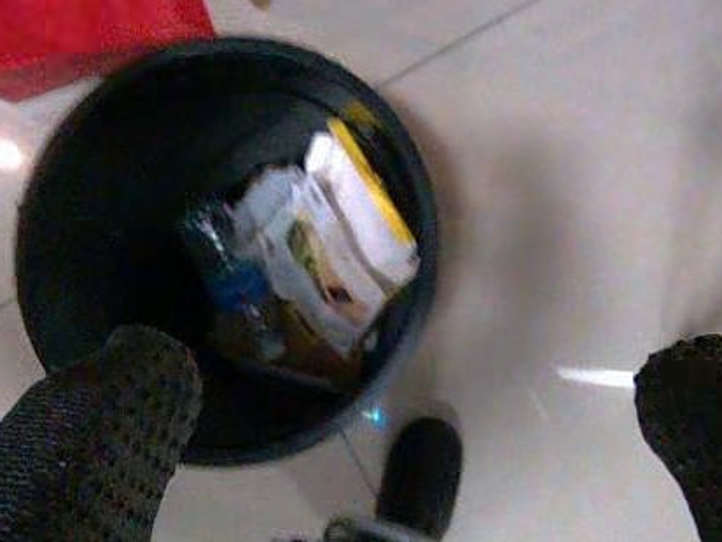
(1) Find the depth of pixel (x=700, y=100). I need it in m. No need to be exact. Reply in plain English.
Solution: Roughly 0.61 m.
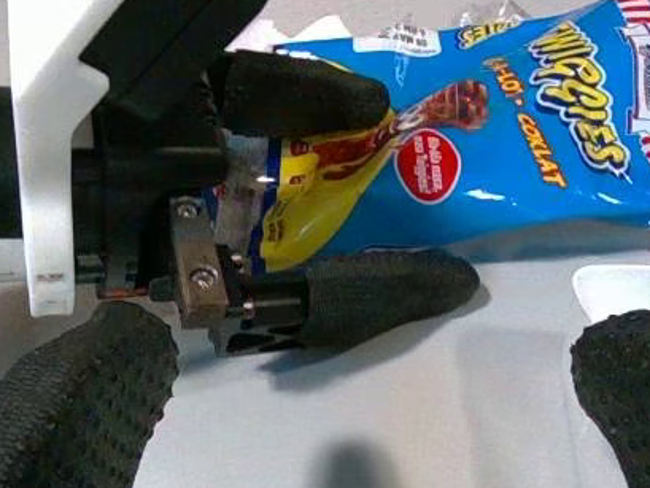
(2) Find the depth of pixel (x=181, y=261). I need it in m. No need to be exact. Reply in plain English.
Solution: Roughly 0.14 m.
